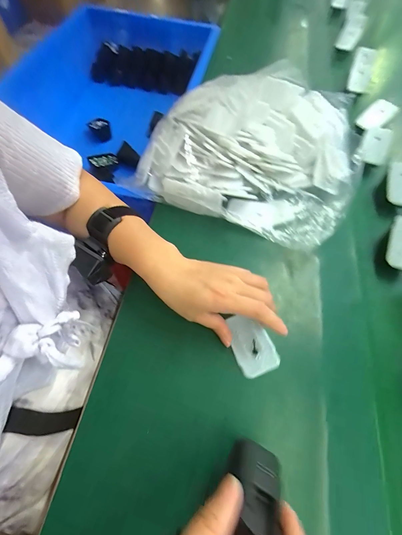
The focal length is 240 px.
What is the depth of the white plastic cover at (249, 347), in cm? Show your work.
Edges: (236, 315), (262, 375)
Real size ≈ 7.6 cm
Size in pixels = √((262 − 236)² + (375 − 315)²) = 65 px
Depth = focal length × real size / size in pixels = 240 × 7.6 / 65 = 28.1 cm
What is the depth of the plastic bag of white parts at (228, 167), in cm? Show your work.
Edges: (162, 116), (345, 213)
Real size ≈ 33.2 cm
Size in pixels = √((345 − 162)² + (213 − 116)²) = 207 px
Depth = focal length × real size / size in pixels = 240 × 33.2 / 207 = 38.5 cm
